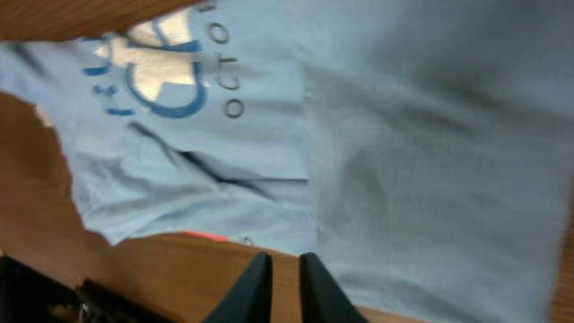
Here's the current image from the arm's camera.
To be level with the blue cloth near (405, 93), the gripper must still advance eight centimetres.
For a straight-on approach to the blue cloth near (405, 93), shift the end effector six centimetres to the right and four centimetres up.
